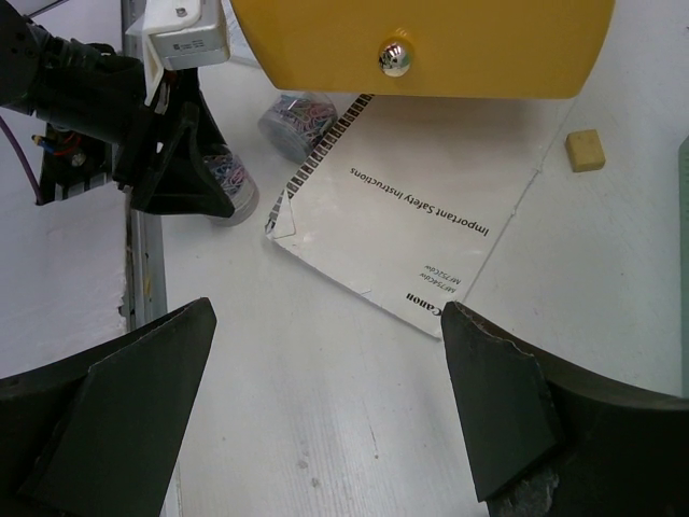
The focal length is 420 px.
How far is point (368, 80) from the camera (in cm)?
29.4
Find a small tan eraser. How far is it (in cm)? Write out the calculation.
Location: (585, 150)
Edges: (579, 131), (591, 171)
Size in the image = sqrt((591 - 579)**2 + (171 - 131)**2) = 42 px
True size ~ 3.5 cm
Depth = focal length * true size / size in the image = 420 * 3.5 / 42 = 35.0 cm
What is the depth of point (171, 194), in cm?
35.0
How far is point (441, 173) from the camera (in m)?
0.369
